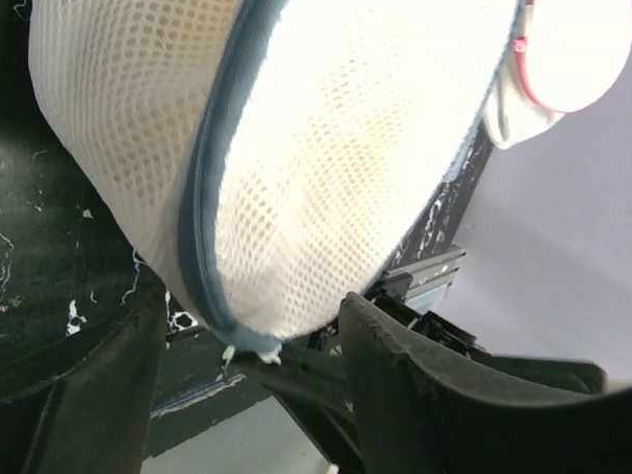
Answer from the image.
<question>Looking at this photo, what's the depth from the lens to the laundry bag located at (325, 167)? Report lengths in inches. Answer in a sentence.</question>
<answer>Relative to the camera, the laundry bag located at (325, 167) sits at a depth of 6.6 in.</answer>
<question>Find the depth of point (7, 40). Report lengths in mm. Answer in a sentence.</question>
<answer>The camera is separated from point (7, 40) by 163 mm.</answer>
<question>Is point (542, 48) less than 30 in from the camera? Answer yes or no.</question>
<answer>Yes.</answer>
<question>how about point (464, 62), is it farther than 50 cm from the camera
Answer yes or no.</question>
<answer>No.</answer>
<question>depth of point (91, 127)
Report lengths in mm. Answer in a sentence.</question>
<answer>Measured from the camera, point (91, 127) is 117 mm away.</answer>
